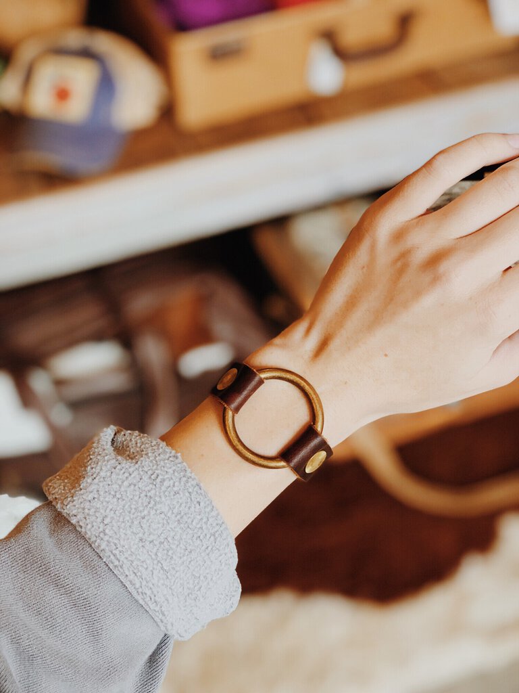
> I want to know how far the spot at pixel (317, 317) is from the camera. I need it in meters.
0.466 m
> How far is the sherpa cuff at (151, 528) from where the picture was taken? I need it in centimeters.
39.8 cm
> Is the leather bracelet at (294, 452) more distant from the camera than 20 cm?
yes
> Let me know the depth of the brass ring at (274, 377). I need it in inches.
17.6 in
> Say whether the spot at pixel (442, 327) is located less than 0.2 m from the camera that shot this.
no
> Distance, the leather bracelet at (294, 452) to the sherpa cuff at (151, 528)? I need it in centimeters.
7.7 cm
